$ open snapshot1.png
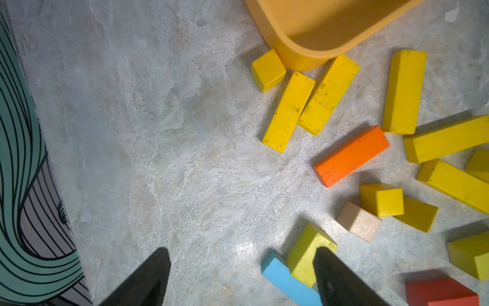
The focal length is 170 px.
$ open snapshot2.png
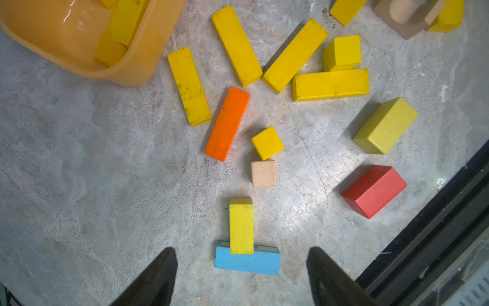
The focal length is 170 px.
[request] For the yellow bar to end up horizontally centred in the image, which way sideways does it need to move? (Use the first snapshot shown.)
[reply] left
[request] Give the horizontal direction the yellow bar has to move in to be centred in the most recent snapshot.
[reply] left
